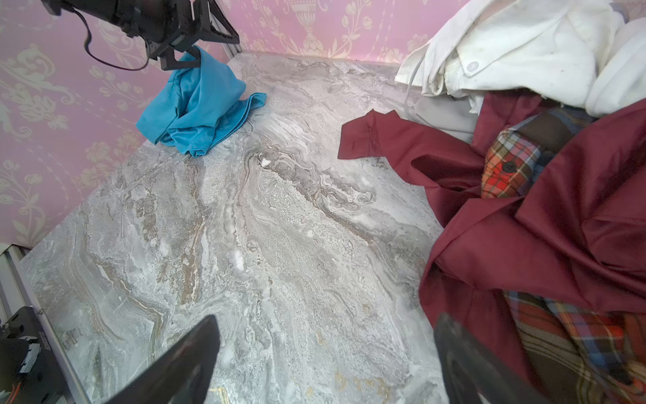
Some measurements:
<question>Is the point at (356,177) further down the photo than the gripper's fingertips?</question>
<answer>no</answer>
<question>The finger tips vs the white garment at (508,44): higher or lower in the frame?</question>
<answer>lower</answer>
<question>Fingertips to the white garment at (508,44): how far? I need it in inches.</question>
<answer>roughly 12.1 inches</answer>
